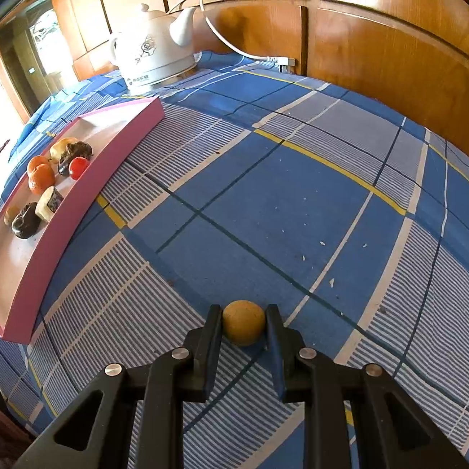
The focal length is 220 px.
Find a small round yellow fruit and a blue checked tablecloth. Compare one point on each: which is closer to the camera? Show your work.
Small round yellow fruit: pixel (243, 322), depth ≈ 10.6 cm
Blue checked tablecloth: pixel (319, 202), depth ≈ 15.9 cm
Depths: 10.6 < 15.9
Closer: small round yellow fruit
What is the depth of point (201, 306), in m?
0.128
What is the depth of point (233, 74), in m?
0.293
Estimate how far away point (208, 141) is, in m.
0.202
